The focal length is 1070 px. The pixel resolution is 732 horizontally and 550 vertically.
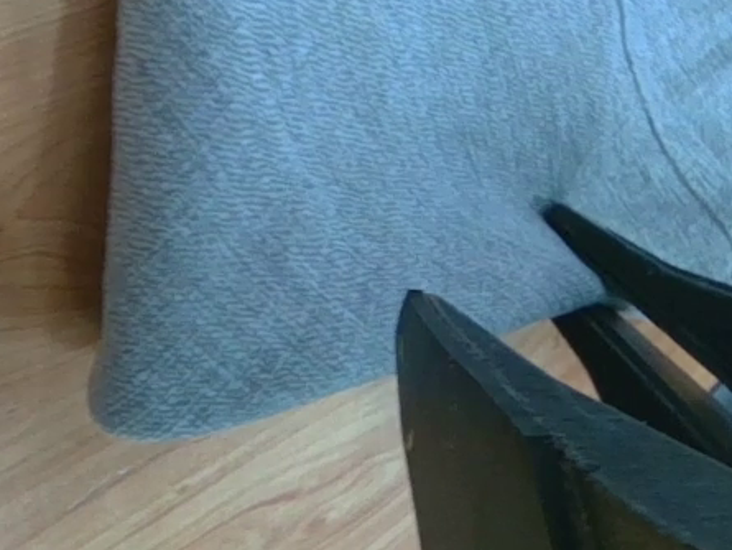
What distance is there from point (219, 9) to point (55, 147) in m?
0.032

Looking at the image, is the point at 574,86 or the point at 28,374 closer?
the point at 28,374

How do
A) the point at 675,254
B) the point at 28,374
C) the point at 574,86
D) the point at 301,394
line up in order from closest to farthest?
1. the point at 28,374
2. the point at 301,394
3. the point at 574,86
4. the point at 675,254

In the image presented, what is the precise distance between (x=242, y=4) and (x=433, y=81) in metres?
0.053

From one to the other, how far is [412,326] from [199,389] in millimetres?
43

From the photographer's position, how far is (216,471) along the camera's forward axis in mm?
204

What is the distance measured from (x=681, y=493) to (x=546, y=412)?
2.0cm

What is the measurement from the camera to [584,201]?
25.5cm

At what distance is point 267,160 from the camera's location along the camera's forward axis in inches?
6.75

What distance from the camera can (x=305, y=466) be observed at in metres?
0.226

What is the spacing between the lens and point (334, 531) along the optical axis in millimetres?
243

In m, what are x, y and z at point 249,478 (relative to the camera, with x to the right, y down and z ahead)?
(-0.024, 0.039, 0.212)

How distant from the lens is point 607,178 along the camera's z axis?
26.0 cm

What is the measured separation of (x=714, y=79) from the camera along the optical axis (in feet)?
0.916

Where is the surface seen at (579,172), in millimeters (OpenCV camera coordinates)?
(47, -24, 249)

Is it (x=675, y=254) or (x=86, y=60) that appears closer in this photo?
(x=86, y=60)

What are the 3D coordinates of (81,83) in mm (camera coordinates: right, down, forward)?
(-41, -28, 150)

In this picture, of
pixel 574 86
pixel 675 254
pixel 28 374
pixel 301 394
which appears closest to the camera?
pixel 28 374

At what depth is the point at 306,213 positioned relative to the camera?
18.1 cm

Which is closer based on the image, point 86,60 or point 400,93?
point 86,60

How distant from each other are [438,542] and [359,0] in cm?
9.3

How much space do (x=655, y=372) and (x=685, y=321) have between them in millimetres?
11

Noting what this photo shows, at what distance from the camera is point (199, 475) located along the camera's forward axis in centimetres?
20.0
